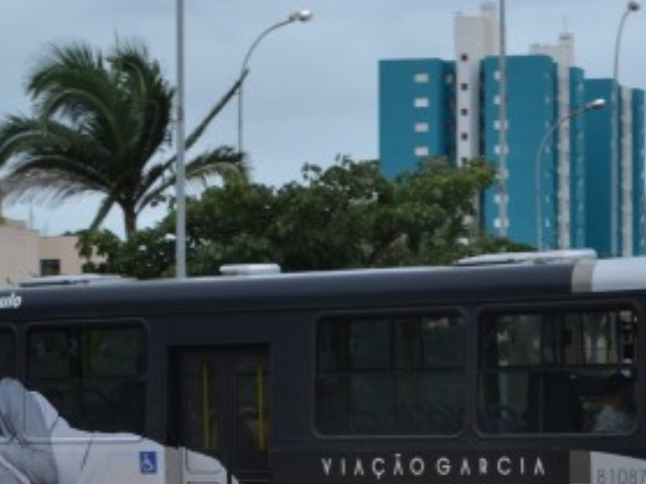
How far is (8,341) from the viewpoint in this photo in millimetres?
24151

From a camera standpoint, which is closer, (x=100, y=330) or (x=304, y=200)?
(x=100, y=330)

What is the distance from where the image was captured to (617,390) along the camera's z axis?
20168mm

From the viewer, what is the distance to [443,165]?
4532 centimetres

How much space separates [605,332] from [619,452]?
37.4 inches

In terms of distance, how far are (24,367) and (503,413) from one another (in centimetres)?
529

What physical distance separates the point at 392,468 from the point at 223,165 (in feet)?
78.2

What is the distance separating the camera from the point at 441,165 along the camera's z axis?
45258mm

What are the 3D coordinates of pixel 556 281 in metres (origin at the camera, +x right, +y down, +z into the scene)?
(1.82, 0.31, 20.50)

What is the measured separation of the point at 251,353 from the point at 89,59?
22.2 m

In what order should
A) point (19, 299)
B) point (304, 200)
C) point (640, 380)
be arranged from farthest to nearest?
point (304, 200), point (19, 299), point (640, 380)

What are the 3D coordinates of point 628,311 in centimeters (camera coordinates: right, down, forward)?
(235, 53, 2016)

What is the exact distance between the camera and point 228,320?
22.6 m

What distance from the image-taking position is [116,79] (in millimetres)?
44125

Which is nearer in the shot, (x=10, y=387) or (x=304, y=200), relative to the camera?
(x=10, y=387)

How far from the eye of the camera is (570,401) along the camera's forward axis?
805 inches

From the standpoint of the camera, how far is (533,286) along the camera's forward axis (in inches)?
812

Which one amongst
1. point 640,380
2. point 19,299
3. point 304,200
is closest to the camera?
point 640,380

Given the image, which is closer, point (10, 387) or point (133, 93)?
point (10, 387)

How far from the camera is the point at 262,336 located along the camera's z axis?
73.3 ft

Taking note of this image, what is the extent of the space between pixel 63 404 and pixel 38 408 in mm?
288

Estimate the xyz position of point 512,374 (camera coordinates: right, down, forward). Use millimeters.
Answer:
(1501, 1043, 20765)

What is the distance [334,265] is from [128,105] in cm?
496
